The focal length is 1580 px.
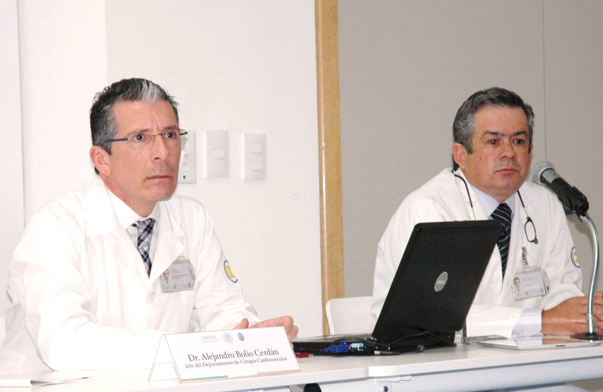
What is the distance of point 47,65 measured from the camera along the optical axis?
248 inches

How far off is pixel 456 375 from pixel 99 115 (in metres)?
1.92

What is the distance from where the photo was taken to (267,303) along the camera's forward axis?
22.7ft

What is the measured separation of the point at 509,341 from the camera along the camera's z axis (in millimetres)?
4452

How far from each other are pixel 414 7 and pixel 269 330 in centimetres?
432

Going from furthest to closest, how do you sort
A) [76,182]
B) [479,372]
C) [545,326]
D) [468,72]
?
[468,72], [76,182], [545,326], [479,372]

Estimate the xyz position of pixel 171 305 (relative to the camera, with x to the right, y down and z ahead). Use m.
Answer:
(-0.43, 0.36, 5.21)

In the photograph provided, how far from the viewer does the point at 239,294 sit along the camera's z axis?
5474 mm

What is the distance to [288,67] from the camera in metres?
7.04

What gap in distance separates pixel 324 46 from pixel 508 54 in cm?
131

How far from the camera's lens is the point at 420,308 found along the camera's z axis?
416 cm

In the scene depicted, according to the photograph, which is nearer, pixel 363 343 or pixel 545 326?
pixel 363 343

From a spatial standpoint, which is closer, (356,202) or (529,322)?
(529,322)

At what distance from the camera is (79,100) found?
633 cm

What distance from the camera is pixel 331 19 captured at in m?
7.21

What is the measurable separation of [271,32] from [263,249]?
3.15 ft

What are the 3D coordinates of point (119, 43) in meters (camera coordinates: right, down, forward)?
(-0.73, -0.61, 6.32)

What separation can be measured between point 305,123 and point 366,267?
0.77m

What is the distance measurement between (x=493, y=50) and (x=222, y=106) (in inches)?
72.9

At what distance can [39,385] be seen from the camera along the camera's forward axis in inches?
128

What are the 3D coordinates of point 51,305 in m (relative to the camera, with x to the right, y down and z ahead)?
(-0.69, 0.30, 4.34)

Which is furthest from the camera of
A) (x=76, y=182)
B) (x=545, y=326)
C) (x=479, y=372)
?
(x=76, y=182)

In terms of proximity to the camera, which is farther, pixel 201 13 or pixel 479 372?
pixel 201 13
